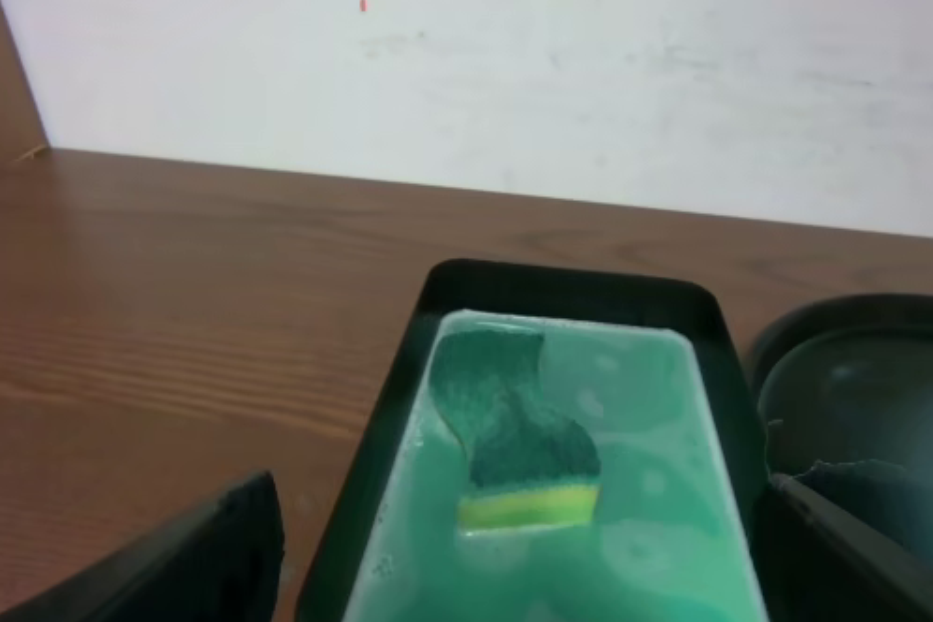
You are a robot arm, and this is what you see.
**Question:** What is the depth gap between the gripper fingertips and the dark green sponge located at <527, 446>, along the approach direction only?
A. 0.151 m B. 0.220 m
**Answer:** A

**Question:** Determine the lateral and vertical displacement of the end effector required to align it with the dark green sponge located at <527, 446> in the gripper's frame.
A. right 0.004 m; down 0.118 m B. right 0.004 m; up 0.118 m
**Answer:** A

